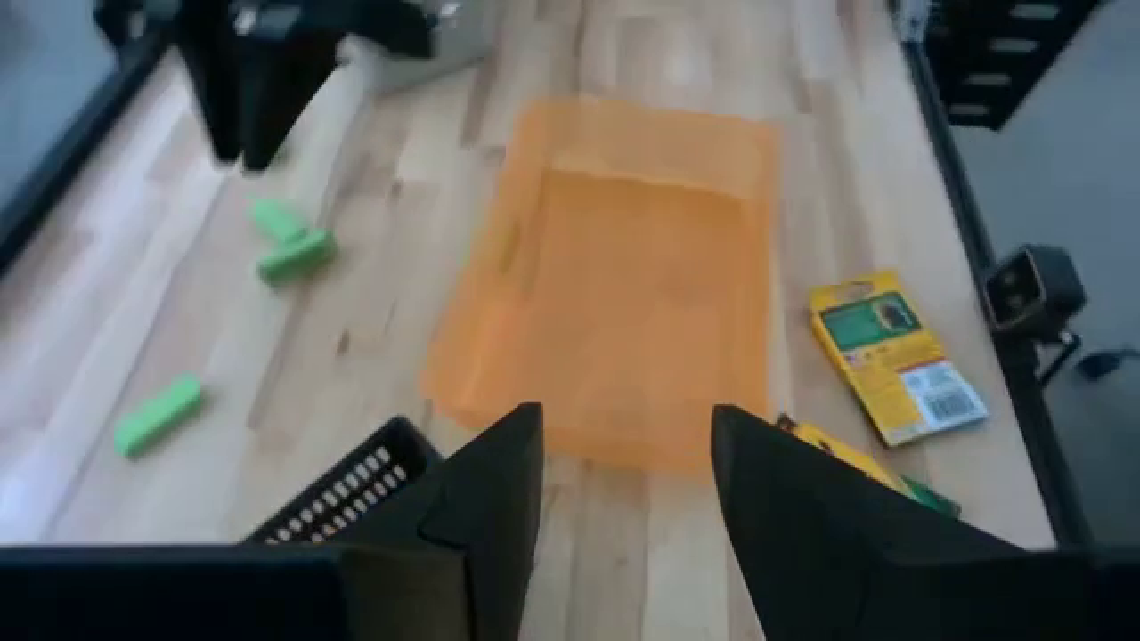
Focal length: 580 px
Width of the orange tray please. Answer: 22 cm
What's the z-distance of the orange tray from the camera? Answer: 42 cm
